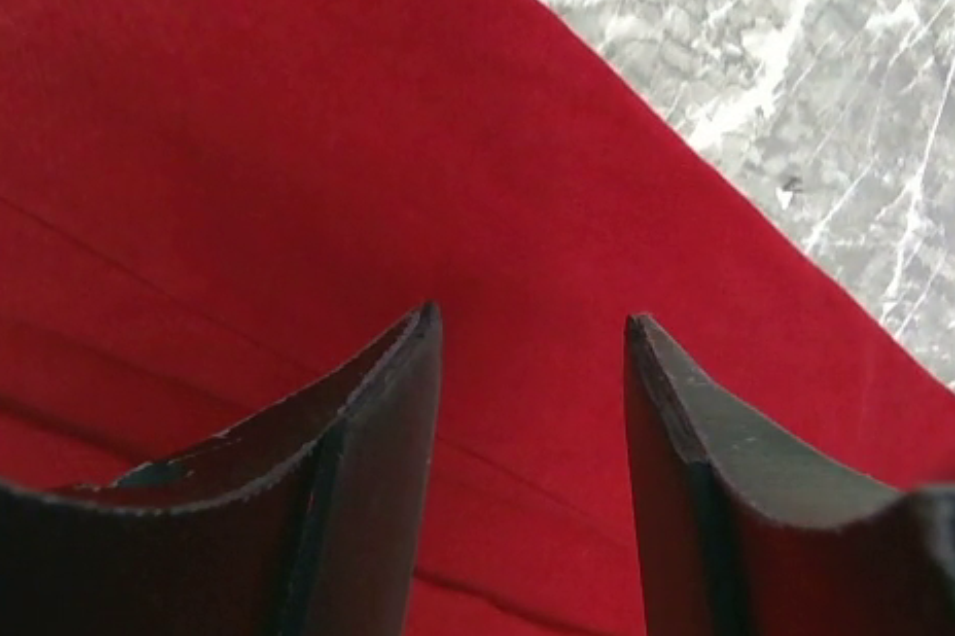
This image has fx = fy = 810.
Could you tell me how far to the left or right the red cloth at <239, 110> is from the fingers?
Probably 6.5 centimeters left.
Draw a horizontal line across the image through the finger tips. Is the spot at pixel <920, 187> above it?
Yes.
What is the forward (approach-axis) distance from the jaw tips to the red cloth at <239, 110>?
Approximately 4.9 centimeters.
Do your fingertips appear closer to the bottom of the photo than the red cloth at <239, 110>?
Yes.
